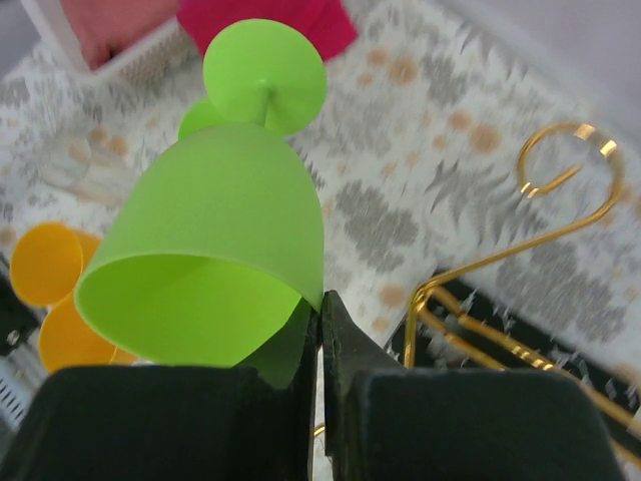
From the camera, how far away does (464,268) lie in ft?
1.592

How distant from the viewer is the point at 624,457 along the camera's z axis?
430 millimetres

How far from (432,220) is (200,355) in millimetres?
404

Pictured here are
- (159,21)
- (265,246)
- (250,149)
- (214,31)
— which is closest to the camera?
(265,246)

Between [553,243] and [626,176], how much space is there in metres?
0.124

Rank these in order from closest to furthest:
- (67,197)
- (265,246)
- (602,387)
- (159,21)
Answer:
(265,246)
(602,387)
(159,21)
(67,197)

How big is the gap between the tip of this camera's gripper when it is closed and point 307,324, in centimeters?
4.6

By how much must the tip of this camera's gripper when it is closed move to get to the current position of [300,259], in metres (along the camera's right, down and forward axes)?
(-0.007, -0.014, -0.026)

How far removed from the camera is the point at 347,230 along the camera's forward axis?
51.9 centimetres

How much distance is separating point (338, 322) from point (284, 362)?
0.097 feet

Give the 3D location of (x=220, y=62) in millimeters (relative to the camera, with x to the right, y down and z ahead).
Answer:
(-60, -106, 227)

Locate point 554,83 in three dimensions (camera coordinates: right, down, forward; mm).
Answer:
(305, -214, 513)

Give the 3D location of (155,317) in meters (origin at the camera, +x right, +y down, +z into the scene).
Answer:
(-0.068, 0.029, 0.158)

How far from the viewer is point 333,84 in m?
0.553

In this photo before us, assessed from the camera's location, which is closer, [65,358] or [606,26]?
[65,358]

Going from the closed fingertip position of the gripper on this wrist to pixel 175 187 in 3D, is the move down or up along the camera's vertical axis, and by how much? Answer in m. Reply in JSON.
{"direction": "up", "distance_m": 0.037}

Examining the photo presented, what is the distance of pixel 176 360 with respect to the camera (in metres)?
0.153

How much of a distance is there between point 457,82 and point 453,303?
0.298m

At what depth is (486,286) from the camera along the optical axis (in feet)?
1.593

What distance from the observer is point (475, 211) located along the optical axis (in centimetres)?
50.1

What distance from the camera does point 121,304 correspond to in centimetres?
14.6

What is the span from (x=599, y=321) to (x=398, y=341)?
24.1 centimetres

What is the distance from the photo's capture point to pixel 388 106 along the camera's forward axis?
53.7 cm

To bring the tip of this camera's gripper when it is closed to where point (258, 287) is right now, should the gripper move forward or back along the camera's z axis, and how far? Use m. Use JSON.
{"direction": "forward", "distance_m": 0.031}

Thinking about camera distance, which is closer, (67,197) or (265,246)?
(265,246)

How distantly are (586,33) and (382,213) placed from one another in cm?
32.0

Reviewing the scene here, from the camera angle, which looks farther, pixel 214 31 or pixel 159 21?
pixel 159 21
